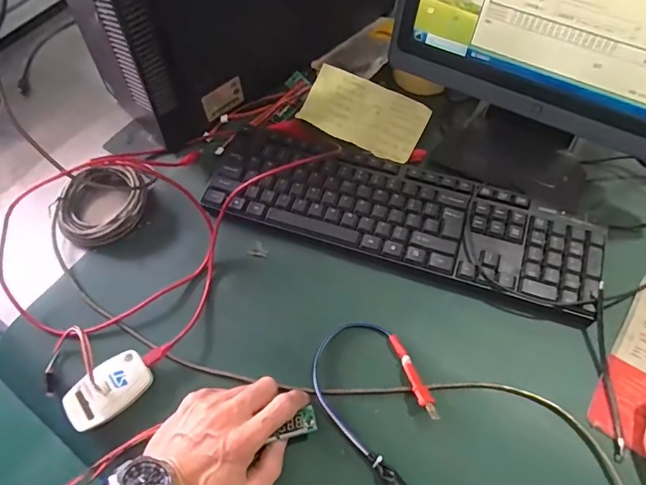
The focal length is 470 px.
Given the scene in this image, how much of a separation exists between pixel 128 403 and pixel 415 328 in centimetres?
28.2

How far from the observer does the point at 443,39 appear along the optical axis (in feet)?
1.636

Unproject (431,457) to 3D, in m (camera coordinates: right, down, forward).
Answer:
(0.095, 0.189, 0.414)

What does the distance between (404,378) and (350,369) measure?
0.051 metres

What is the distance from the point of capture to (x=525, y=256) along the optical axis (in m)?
0.480

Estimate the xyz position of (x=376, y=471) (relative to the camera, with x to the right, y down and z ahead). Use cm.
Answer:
(4.6, 19.6, 40.4)

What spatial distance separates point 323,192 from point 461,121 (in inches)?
7.90

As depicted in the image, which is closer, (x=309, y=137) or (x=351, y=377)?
(x=351, y=377)

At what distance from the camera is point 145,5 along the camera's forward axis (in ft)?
1.441

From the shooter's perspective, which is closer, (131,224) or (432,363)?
(432,363)

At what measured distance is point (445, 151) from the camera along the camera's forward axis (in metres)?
0.566

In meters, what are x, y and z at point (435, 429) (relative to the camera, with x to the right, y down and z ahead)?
(0.101, 0.168, 0.424)

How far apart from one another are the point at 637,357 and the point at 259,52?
523 mm

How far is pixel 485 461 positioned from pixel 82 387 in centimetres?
37.4

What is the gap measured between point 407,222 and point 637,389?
0.263 m

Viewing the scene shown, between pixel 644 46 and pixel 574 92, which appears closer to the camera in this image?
pixel 644 46

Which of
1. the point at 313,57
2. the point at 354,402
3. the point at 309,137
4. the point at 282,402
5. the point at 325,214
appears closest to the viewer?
the point at 282,402

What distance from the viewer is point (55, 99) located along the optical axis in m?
0.714

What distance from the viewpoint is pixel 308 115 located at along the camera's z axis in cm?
60.1

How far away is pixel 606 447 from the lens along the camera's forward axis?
1.348 feet

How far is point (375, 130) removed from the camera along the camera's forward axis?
579 millimetres

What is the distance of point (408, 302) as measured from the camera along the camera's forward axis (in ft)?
1.549

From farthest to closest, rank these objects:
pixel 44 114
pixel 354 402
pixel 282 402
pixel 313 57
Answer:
pixel 44 114 → pixel 313 57 → pixel 354 402 → pixel 282 402
